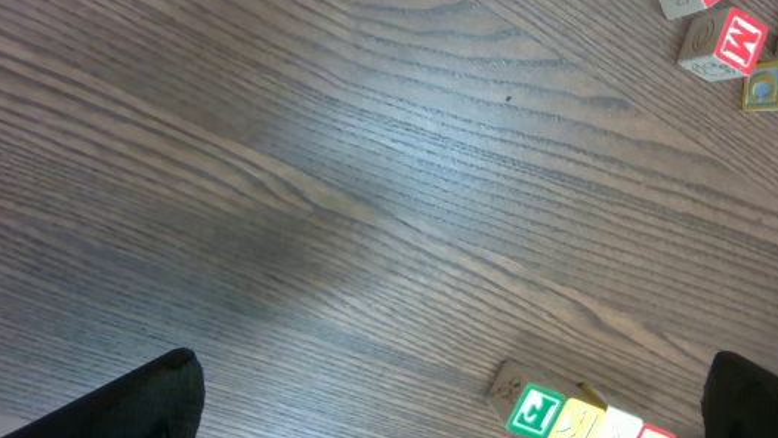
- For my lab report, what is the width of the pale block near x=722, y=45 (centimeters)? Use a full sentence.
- The width of the pale block near x=722, y=45 is 4 centimeters.
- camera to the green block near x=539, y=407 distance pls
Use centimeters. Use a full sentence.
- From where the picture was taken, the green block near x=539, y=407 is about 27 centimeters away.
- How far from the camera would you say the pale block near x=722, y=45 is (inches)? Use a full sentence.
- The depth of the pale block near x=722, y=45 is 11 inches.
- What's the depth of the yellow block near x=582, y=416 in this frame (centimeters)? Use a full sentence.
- Along the camera's viewing axis, the yellow block near x=582, y=416 is 28 centimeters out.
